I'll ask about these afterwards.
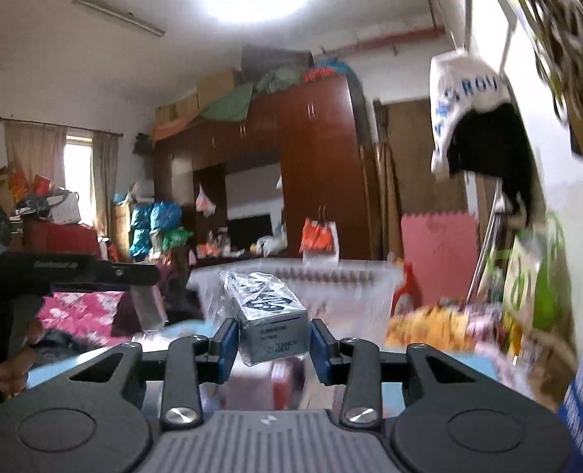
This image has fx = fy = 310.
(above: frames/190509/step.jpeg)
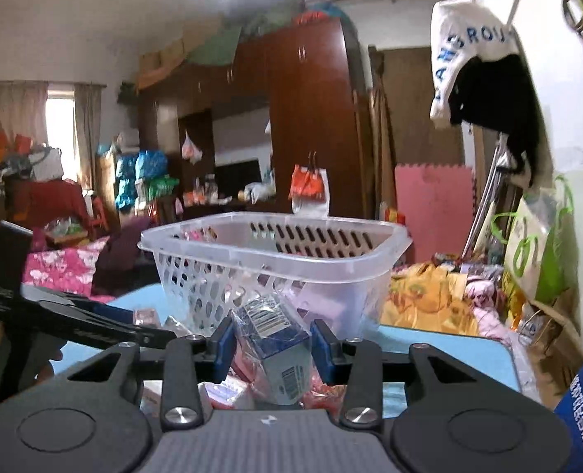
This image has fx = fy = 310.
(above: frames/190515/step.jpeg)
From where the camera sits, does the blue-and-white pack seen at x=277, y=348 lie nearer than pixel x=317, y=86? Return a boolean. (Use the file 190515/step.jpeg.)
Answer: True
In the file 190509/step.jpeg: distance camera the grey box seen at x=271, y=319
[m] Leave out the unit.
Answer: 0.12
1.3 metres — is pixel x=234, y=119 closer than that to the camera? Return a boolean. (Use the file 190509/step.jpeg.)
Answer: False
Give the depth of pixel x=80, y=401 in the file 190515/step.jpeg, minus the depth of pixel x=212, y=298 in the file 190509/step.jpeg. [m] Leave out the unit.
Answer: -0.36
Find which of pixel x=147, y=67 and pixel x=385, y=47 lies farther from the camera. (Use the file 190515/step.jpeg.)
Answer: pixel x=147, y=67
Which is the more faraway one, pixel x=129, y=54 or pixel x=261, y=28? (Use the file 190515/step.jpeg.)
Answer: pixel x=129, y=54
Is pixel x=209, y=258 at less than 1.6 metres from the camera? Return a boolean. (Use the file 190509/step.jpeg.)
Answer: False
